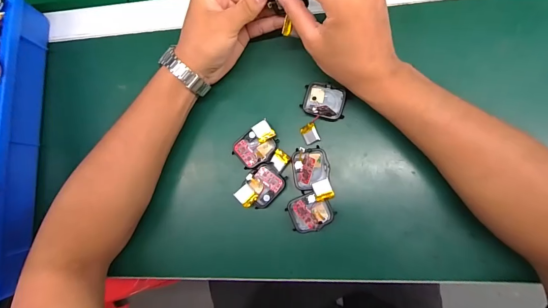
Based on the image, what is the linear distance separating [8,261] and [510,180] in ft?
1.639

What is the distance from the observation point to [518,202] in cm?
24.9

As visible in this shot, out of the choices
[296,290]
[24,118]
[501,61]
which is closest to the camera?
[501,61]

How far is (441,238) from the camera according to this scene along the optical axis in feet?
1.032

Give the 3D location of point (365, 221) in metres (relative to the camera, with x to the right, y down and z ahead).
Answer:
(0.097, 0.071, 0.330)

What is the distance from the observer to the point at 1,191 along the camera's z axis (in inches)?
13.04

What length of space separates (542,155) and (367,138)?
0.145 metres

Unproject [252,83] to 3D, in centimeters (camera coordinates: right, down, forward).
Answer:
(-2.5, -8.1, 36.1)

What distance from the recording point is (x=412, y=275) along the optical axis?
0.316 meters

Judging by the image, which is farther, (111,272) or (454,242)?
(111,272)

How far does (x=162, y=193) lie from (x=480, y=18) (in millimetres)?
398

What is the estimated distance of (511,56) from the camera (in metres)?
0.325

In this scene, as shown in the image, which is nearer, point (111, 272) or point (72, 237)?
point (72, 237)

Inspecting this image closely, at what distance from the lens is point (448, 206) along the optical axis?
1.038 feet

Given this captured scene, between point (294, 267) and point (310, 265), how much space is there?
1.7 cm

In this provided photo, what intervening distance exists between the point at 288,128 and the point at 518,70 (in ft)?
0.809

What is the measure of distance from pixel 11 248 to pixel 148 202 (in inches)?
6.25

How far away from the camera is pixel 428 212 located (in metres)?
0.319

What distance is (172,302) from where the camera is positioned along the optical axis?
1131 mm

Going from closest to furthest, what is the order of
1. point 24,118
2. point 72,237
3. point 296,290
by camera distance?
point 72,237 → point 24,118 → point 296,290

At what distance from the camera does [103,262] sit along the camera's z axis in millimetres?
317

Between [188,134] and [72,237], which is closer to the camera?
[72,237]

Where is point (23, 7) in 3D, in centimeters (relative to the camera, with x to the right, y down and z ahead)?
(-28.9, -16.9, 35.8)
